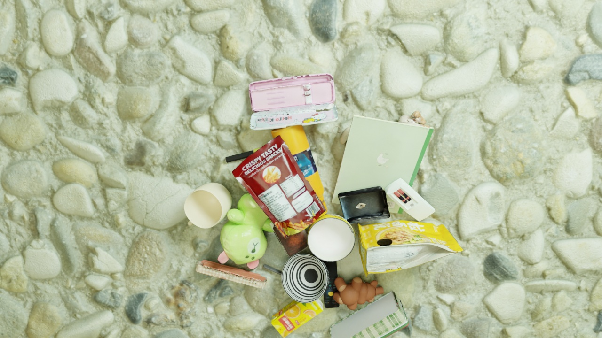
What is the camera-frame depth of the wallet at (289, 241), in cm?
106.6
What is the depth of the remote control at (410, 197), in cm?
104.4
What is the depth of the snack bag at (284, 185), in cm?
97.7
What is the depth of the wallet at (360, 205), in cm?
105.7
